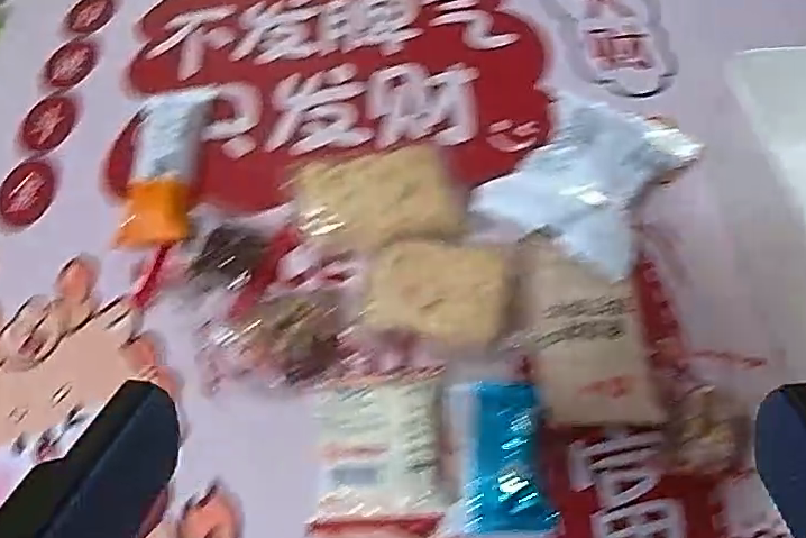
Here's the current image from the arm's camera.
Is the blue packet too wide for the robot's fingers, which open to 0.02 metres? Yep.
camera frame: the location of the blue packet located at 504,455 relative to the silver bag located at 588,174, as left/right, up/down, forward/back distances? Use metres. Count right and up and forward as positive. [-0.048, -0.133, -0.057]
